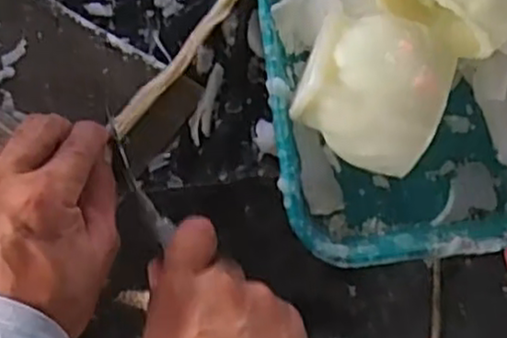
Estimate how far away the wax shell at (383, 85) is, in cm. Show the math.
Edge pixels: (405, 19), (349, 163)
True size ≈ 8.5 cm
Apparent size = √((405 − 349)² + (163 − 19)²) = 155 px
Focal length ≈ 720 px
Distance = focal length × true size ÷ apparent size = 720 × 8.5 ÷ 155 = 39.5 cm
